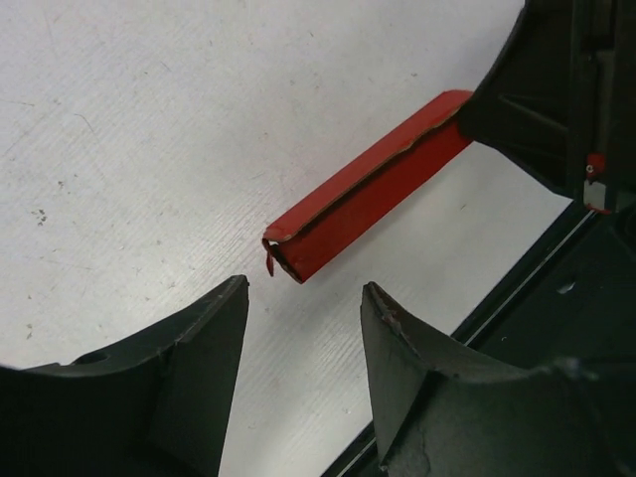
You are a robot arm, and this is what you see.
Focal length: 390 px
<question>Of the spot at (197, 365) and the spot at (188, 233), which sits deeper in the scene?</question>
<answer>spot at (188, 233)</answer>
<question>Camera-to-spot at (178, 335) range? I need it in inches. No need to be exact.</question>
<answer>3</answer>
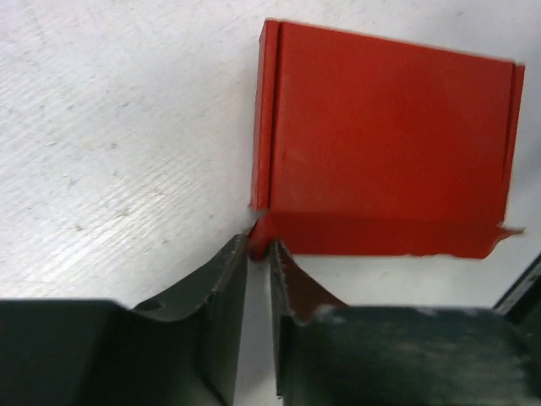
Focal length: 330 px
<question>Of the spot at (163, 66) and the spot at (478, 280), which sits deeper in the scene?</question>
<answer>spot at (478, 280)</answer>
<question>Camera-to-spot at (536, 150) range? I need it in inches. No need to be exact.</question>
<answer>8</answer>
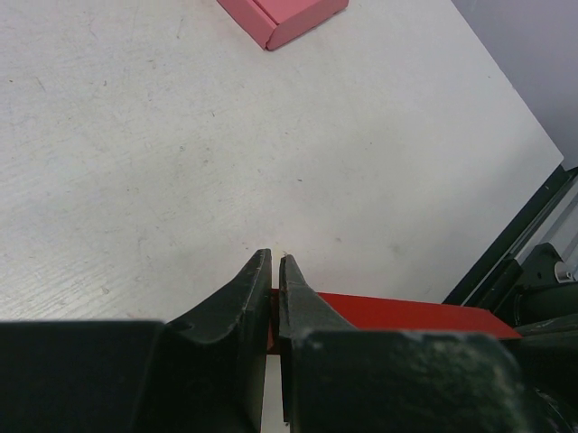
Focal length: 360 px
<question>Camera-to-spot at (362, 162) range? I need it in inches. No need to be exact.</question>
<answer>12</answer>
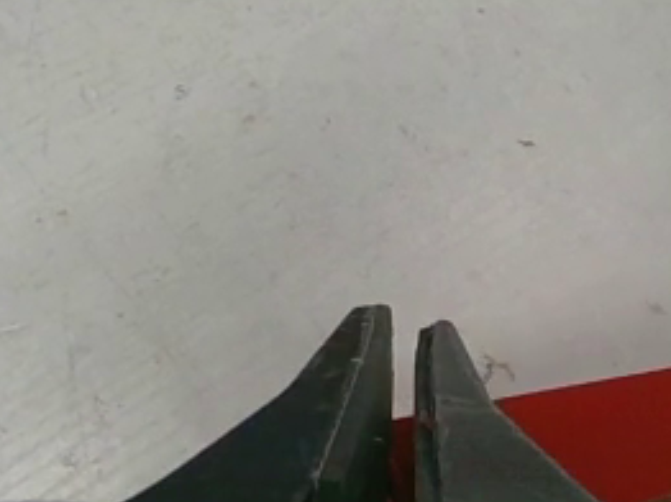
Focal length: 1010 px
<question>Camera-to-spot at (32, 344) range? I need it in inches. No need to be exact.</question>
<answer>9</answer>
